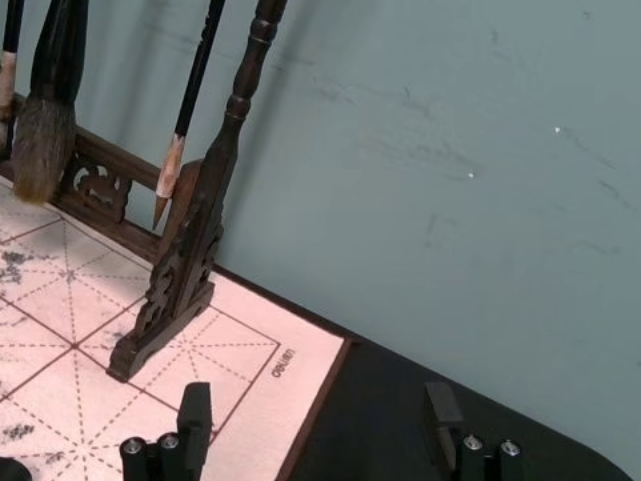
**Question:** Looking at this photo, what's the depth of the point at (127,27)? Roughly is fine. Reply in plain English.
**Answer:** The point at (127,27) is at a depth of 40cm.

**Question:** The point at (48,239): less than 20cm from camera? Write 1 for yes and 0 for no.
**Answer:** 0

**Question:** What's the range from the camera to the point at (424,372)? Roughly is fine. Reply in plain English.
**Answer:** The range from the camera to the point at (424,372) is 41cm.

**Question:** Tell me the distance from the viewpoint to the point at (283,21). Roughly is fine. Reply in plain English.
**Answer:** The point at (283,21) has a depth from the camera of 38cm.

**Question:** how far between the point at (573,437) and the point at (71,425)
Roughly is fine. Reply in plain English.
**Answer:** The straight-line distance between the point at (573,437) and the point at (71,425) is 38cm.

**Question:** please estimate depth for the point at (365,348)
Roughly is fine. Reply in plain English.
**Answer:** Seen from the camera, the point at (365,348) lies at a depth of 41cm.

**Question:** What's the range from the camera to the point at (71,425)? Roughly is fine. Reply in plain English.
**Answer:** The scene depth at the point at (71,425) is 26cm.

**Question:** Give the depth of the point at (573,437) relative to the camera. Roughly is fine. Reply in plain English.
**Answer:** Along the camera's viewing axis, the point at (573,437) is 43cm out.

